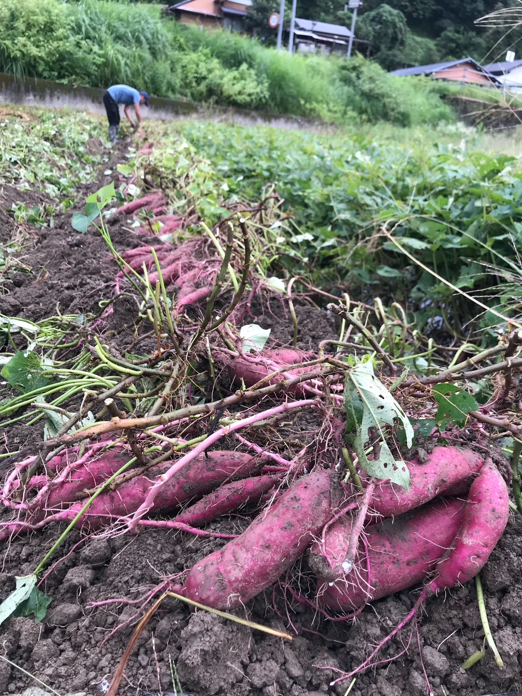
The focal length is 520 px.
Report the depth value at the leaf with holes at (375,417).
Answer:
The leaf with holes at (375,417) sits 0.445 m from the camera.
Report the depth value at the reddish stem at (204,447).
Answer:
From where the picture was taken, the reddish stem at (204,447) is about 0.475 m away.
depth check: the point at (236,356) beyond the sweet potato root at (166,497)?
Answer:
yes
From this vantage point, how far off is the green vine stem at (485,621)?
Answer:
The camera sees the green vine stem at (485,621) at a depth of 0.447 m.
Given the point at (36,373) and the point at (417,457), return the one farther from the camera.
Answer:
Measured from the camera, the farther of the point at (36,373) and the point at (417,457) is the point at (36,373).
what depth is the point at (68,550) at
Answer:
The estimated depth of the point at (68,550) from the camera is 0.505 m.
